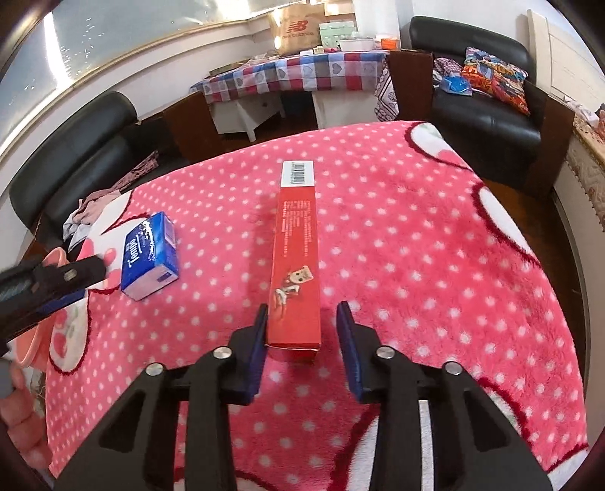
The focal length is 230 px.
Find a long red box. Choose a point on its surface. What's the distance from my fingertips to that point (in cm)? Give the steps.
Where the fingertips would meet: pixel (305, 313), depth ≈ 12.9 cm
Long red box: pixel (297, 261), depth ≈ 11.4 cm
Forward = object depth - fingertip depth = 11.4 - 12.9 = -1.5 cm
Right of the fingertips ≈ -0.4 cm
Down from the fingertips ≈ -3.1 cm
Straight-line distance = sqrt(forward^2 + right^2 + down^2) = sqrt((-1.5)^2 + (-0.4)^2 + (-3.1)^2) = 3.5 cm
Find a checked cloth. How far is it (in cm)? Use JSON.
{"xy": [295, 72], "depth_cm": 91.6}
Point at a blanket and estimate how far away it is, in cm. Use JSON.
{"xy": [435, 264], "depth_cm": 14.0}
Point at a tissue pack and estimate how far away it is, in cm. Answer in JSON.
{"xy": [151, 251], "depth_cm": 16.1}
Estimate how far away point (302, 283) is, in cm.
10.7
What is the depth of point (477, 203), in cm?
14.9
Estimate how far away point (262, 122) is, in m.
1.483
